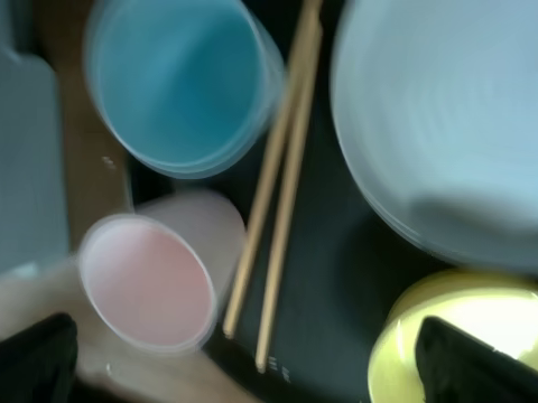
### Left or right of the claw is the wooden chopstick at (304, 108)?
right

### How far does the arm still need to advance before the fingertips are even with the wooden chopstick at (304, 108)? Answer in centimetres.
14.3

